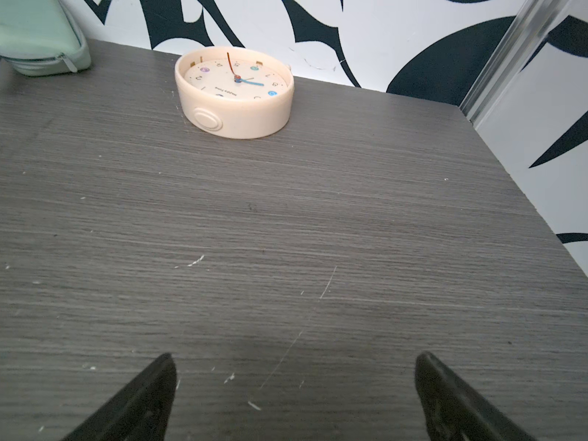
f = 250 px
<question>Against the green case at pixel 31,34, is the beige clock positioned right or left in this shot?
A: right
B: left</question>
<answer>A</answer>
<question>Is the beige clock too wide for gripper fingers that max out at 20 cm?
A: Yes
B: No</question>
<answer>B</answer>
